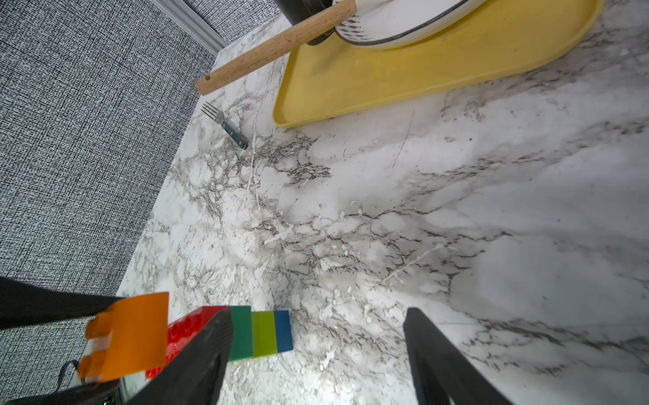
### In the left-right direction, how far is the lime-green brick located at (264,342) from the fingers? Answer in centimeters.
4.3 to the left

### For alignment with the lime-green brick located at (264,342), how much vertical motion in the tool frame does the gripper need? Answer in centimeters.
9.7 down

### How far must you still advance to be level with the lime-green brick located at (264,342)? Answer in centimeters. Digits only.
5.5

